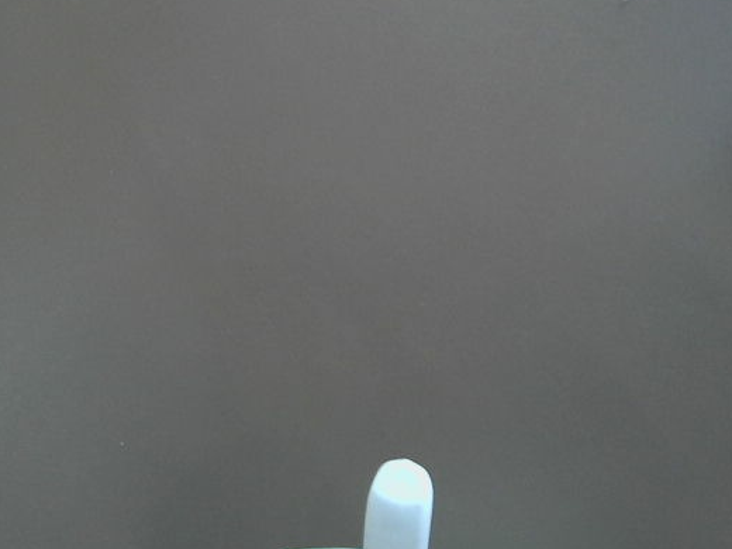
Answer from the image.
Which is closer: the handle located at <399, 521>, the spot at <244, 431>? The nearer one is the handle located at <399, 521>.
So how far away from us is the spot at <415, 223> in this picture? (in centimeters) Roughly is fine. About 25 centimeters.
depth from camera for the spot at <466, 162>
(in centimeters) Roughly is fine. Roughly 25 centimeters from the viewpoint.
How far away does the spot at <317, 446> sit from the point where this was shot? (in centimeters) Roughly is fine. 26 centimeters, roughly.
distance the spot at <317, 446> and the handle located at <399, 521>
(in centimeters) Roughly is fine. ~9 centimeters
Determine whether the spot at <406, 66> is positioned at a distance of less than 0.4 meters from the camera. yes
